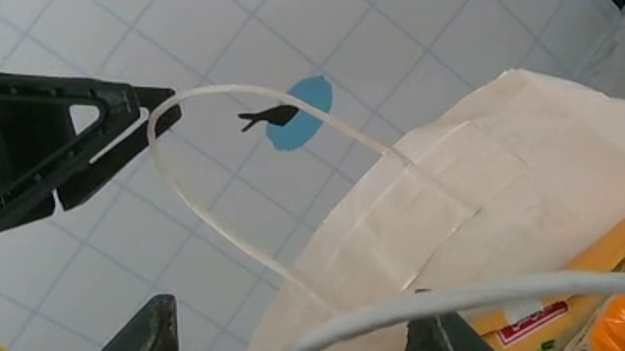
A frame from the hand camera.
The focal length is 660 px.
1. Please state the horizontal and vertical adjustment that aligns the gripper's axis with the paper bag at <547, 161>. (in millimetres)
109 mm to the right / 76 mm down
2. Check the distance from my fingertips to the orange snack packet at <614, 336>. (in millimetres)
approx. 173 mm
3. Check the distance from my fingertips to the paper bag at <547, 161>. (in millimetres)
approx. 213 mm
